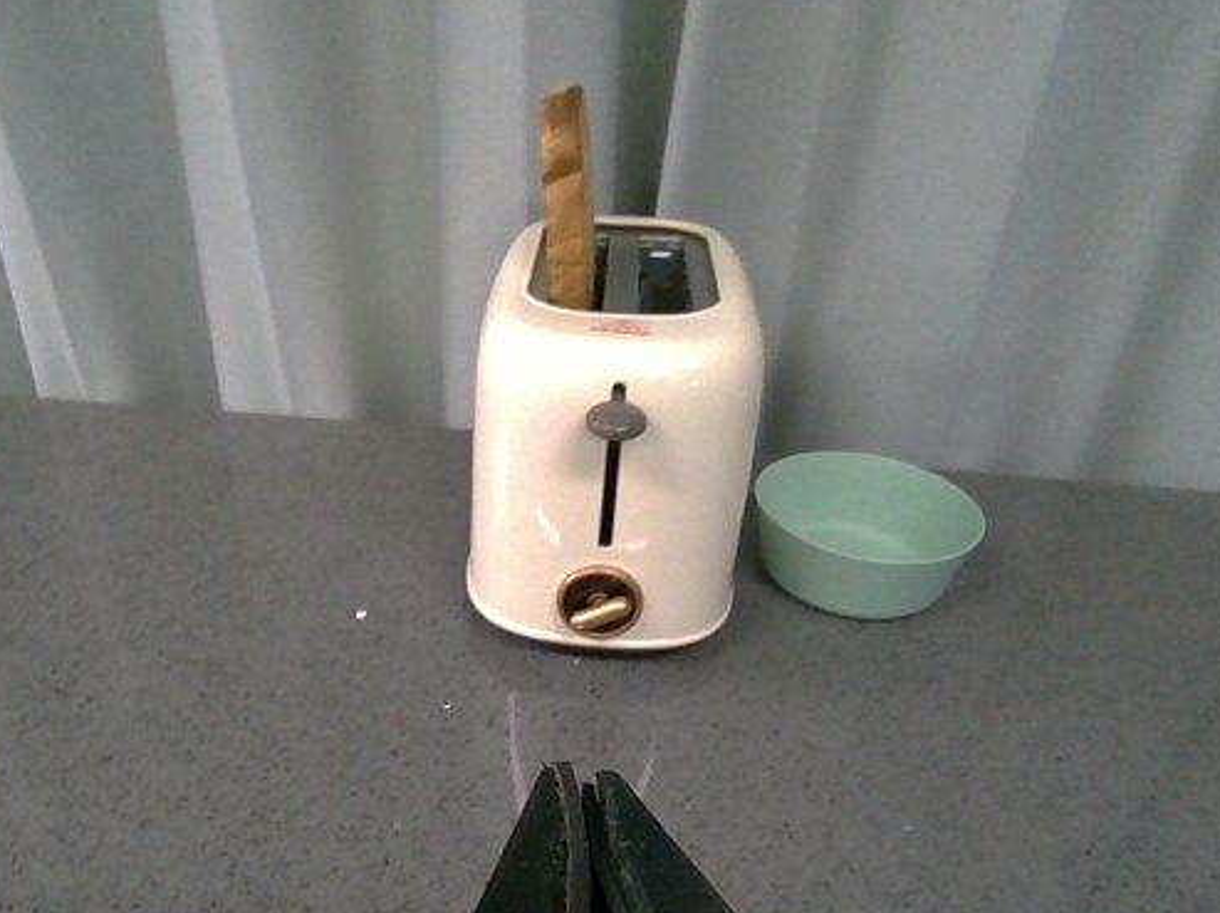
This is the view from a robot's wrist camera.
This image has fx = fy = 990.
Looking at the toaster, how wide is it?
Around 12.0cm across.
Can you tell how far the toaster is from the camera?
That's 39.1cm.
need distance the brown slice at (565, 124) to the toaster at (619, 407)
Close to 14.1cm.
